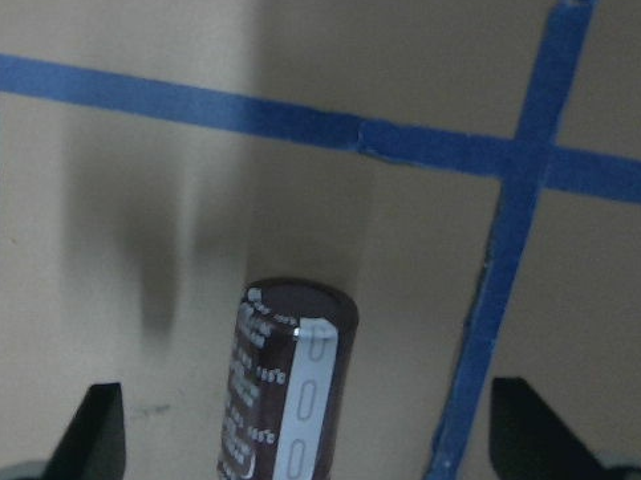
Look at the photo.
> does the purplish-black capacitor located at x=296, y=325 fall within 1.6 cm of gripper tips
no
